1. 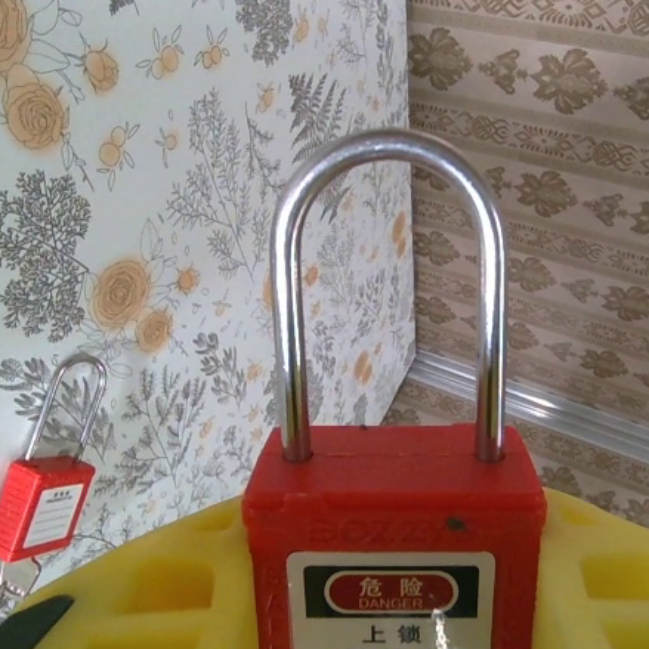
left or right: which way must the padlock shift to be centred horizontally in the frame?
right

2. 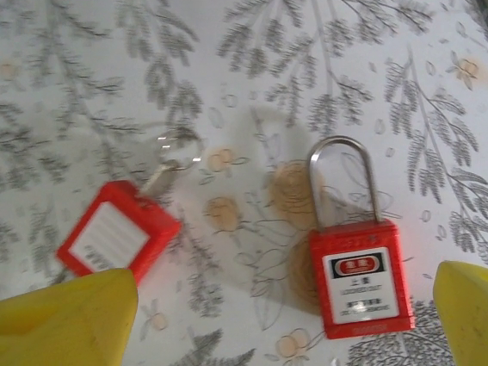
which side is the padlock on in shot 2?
right

